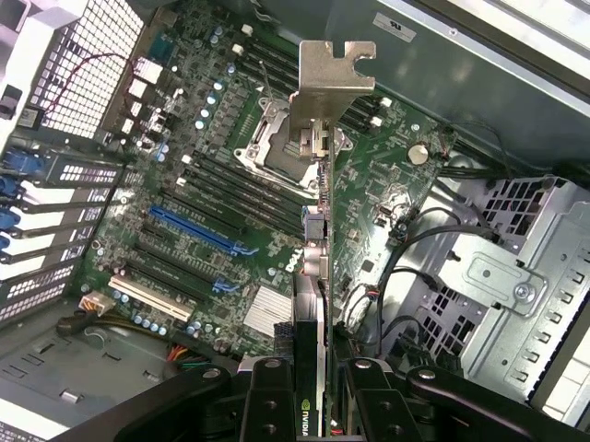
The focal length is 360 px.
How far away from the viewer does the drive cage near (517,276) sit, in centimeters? Approx. 29.3 centimeters
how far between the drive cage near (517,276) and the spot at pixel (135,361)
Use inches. Approx. 13.3 inches
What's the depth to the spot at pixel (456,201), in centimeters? Approx. 38.4 centimeters
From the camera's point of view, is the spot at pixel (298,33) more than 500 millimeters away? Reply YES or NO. NO
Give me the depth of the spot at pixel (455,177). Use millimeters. Approx. 381 millimeters
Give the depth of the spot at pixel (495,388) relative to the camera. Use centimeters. Approx. 30.8 centimeters
